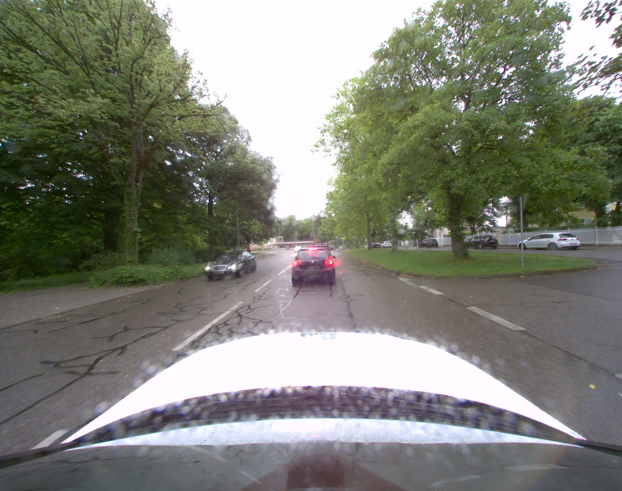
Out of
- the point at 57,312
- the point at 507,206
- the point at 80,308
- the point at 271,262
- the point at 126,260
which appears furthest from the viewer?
the point at 507,206

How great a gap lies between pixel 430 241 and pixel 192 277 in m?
35.9

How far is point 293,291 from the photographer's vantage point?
7.65 metres

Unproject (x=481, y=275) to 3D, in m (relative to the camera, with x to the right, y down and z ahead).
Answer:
(6.65, 1.24, 9.35)

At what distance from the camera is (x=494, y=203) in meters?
35.0

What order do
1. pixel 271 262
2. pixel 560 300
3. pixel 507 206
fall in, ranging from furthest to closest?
1. pixel 507 206
2. pixel 271 262
3. pixel 560 300

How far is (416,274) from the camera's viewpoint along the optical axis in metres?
11.2

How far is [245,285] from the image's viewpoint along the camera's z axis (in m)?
9.12

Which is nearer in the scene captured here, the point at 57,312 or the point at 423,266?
the point at 57,312

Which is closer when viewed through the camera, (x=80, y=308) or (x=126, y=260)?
(x=80, y=308)

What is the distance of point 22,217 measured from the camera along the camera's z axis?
562 inches

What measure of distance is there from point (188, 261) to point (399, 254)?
18219 millimetres

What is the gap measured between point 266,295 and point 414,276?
7434 mm

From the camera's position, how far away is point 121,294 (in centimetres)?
854

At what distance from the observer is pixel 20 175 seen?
10.9m

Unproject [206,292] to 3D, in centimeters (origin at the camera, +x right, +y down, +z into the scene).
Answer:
(-386, 169, 822)

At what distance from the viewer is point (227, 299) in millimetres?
6751

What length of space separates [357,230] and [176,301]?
1645 inches

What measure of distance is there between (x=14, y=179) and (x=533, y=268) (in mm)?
21955

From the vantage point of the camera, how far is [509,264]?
34.9 feet

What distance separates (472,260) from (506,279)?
4175 millimetres

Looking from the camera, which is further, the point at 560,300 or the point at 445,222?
the point at 445,222

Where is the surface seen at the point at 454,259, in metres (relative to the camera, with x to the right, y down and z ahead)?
(8.00, 0.86, 13.35)
